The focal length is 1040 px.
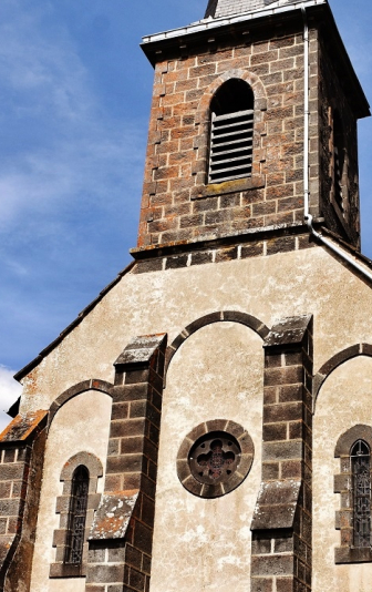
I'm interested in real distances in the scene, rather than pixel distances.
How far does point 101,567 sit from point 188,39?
31.3 feet

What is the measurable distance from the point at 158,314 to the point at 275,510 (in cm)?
424

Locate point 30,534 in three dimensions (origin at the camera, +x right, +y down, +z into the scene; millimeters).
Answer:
(-2277, 3503, 15350)

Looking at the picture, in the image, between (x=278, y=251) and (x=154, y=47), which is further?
(x=154, y=47)

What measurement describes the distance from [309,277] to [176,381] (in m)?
2.52

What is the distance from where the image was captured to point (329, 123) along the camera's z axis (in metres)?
17.9

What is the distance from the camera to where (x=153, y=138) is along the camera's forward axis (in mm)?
18458

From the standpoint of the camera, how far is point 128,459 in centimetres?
1473

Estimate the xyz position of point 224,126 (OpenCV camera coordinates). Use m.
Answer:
(0.66, -2.90, 17.97)

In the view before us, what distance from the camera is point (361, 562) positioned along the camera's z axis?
13209mm

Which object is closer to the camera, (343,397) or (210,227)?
(343,397)

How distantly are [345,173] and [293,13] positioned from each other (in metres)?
3.14

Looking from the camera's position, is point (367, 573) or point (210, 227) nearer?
point (367, 573)

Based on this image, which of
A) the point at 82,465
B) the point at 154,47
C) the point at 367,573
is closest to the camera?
the point at 367,573

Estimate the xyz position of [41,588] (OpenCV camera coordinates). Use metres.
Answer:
(-2.08, 4.21, 15.06)

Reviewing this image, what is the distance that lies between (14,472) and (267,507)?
13.6 feet

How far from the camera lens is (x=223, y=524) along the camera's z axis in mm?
14246

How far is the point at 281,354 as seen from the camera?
47.4ft

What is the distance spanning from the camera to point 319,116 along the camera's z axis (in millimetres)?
17225

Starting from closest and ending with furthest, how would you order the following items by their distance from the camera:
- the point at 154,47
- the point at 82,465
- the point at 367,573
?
the point at 367,573 < the point at 82,465 < the point at 154,47

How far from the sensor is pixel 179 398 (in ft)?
50.6

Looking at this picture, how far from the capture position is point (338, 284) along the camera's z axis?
49.8 ft

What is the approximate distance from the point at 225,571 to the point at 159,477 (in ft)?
5.84
